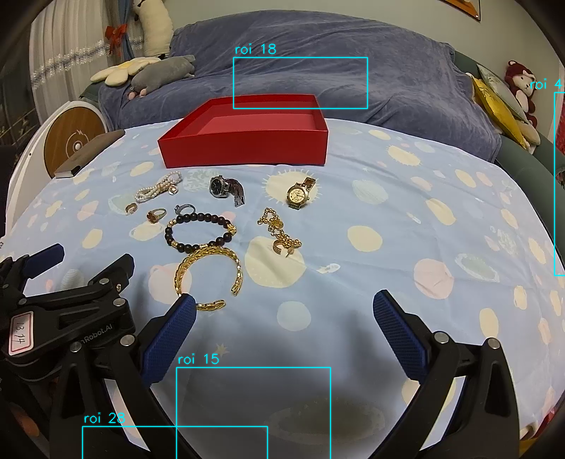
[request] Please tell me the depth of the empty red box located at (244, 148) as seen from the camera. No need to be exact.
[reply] 268 mm.
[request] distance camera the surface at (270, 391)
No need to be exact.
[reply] 108 mm.
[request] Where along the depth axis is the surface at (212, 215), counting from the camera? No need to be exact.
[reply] 210 mm.
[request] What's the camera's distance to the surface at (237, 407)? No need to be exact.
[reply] 99 mm.
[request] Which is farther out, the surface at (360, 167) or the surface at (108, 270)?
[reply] The surface at (360, 167).
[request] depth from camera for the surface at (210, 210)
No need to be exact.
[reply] 224 mm.
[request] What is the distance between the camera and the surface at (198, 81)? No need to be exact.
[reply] 873 mm.
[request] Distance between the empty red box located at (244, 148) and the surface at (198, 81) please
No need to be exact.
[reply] 972 mm.
